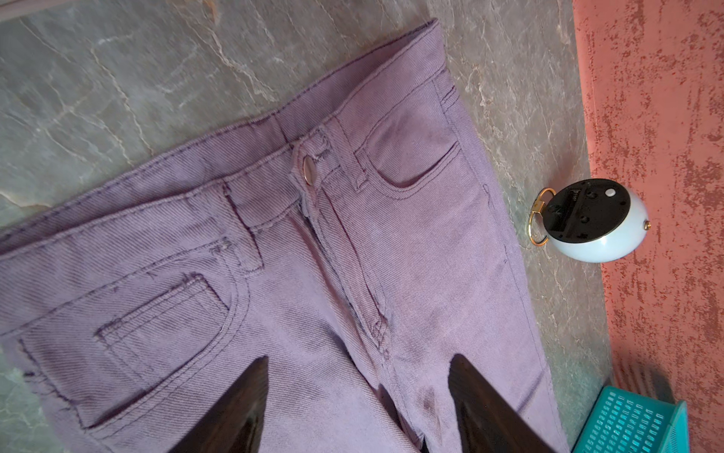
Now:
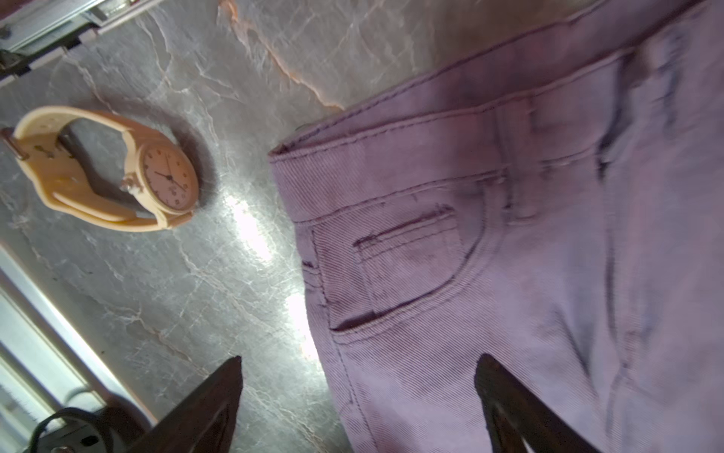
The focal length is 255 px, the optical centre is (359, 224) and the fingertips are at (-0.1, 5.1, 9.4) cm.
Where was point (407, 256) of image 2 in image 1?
[161, 327]
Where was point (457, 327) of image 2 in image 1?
[240, 369]
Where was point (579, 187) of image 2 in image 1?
[285, 240]
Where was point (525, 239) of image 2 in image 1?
[266, 284]
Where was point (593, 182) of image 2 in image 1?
[294, 234]
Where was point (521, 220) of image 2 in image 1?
[252, 272]
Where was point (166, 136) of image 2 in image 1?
out of view
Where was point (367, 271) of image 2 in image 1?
[117, 354]
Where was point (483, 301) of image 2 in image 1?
[256, 340]
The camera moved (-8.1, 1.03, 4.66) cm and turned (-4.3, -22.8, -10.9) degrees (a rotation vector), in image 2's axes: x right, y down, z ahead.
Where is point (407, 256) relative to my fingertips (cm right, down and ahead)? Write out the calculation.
Same point in image 1: (161, 327)
Lens distortion: small
Without the rotation = (161, 327) rotated by (4.3, 22.8, 10.9) degrees = (282, 266)
Parallax in x = 282 - 407 = -125 px
Pixels from centre = 282 - 359 = -77 px
Depth = (focal length * move right - pixels from centre * move ahead) / parallax = (255 * (-8.1) - (-77) * 4.66) / (-125) = (-2065.5 - (-358.82)) / (-125) = -1706.68 / (-125) = 13.7 cm
Right of the camera = (x - centre x) * depth / focal length = (407 - 359) * 13.7 / 255 = 2.6 cm
Down from the camera = (y - centre y) * depth / focal length = (256 - 224) * 13.7 / 255 = 1.7 cm
From the fingertips = (right, down, depth) - fingertips = (2.6, 1.7, 13.7) - (-0.1, 5.1, 9.4) = (2.7, -3.4, 4.3) cm
Is that point where the fingertips would close? no
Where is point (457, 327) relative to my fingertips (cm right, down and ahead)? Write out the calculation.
Same point in image 1: (240, 369)
Lens distortion: small
Without the rotation = (240, 369) rotated by (4.3, 22.8, 10.9) degrees = (331, 318)
Parallax in x = 331 - 457 = -126 px
Pixels from centre = 331 - 359 = -28 px
Depth = (focal length * move right - pixels from centre * move ahead) / parallax = (255 * (-8.1) - (-28) * 4.66) / (-126) = (-2065.5 - (-130.48)) / (-126) = -1935.02 / (-126) = 15.4 cm
Right of the camera ≈ 6.0 cm
Down from the camera ≈ 5.8 cm
From the fingertips = (right, down, depth) - fingertips = (6.0, 5.8, 15.4) - (-0.1, 5.1, 9.4) = (6.1, 0.7, 6.0) cm
Is that point where the fingertips would close? no
